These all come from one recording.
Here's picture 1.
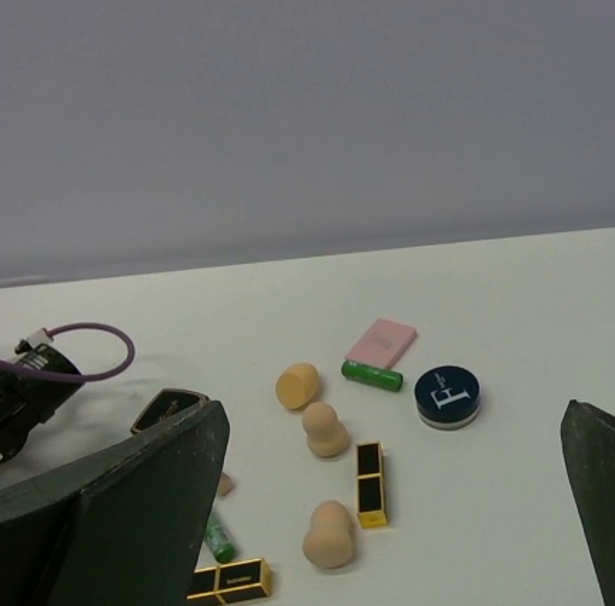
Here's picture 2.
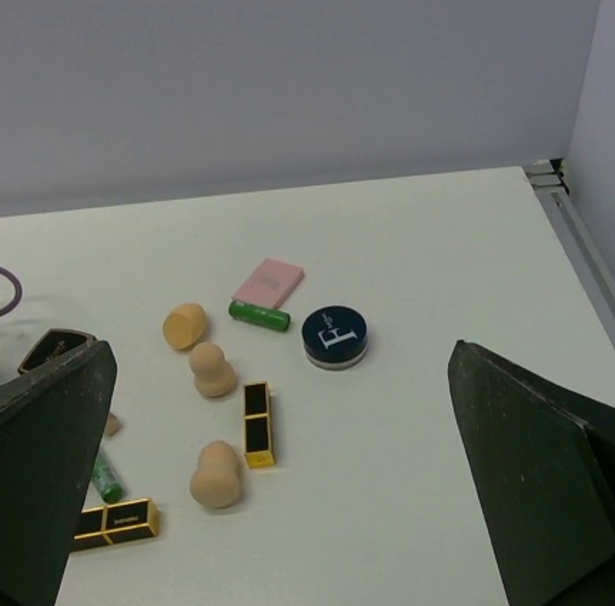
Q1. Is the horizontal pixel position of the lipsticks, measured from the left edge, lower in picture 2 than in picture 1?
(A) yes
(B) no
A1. (A) yes

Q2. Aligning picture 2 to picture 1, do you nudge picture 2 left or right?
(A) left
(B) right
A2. (B) right

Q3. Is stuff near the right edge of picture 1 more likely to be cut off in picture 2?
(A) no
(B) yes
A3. (A) no

